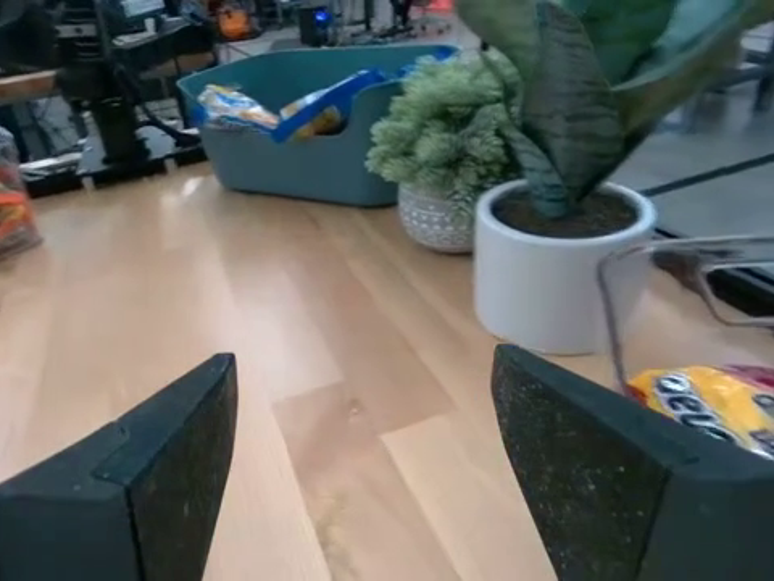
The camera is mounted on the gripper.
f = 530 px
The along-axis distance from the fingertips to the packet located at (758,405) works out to 6.0 cm.
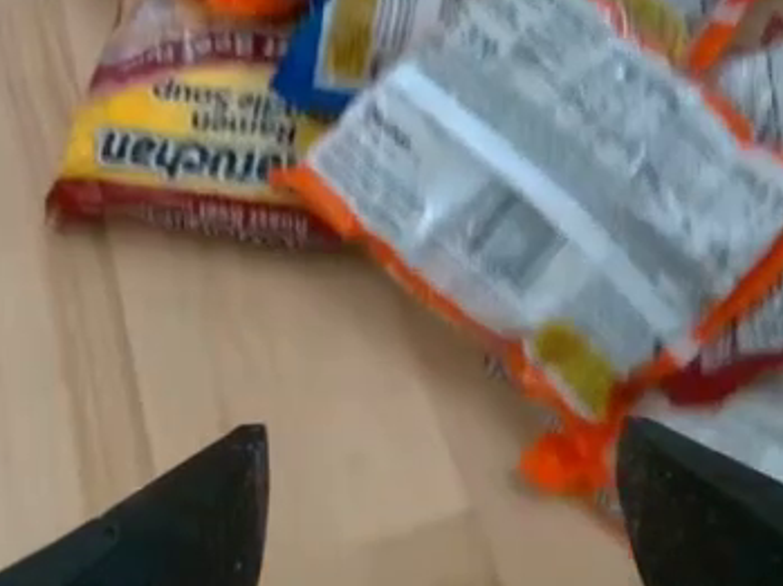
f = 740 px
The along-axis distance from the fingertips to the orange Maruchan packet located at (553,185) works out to 11.2 cm.
